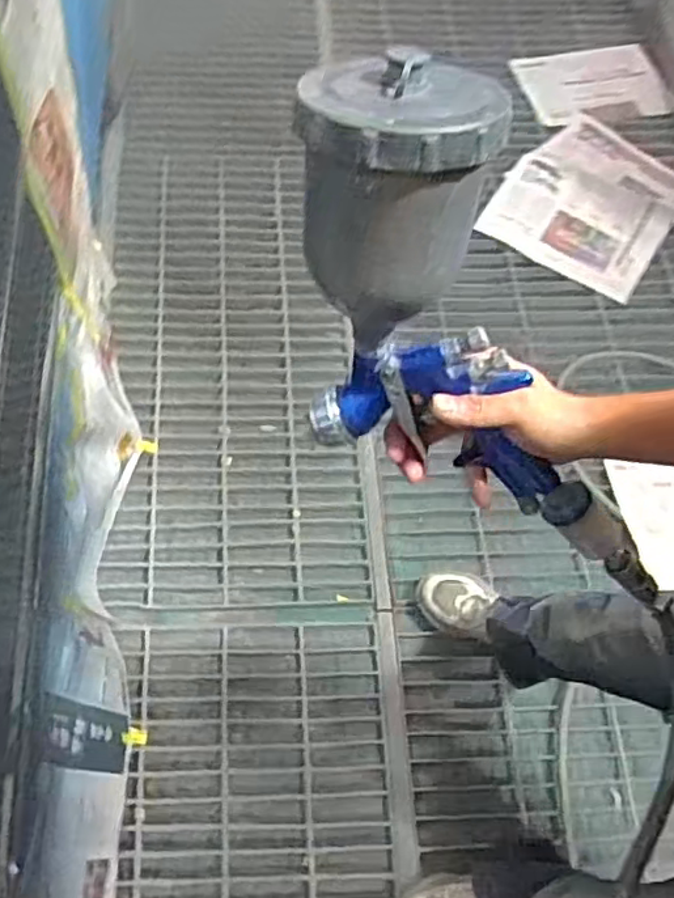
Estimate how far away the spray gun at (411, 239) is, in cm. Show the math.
Edges: (408, 47), (459, 468)
Real size ≈ 26.1 cm
Size in the image = √((459 - 408)² + (468 - 47)²) = 424 px
Focal length ≈ 740 px
Depth = focal length · real size / size in the image = 740 · 26.1 / 424 = 45.6 cm
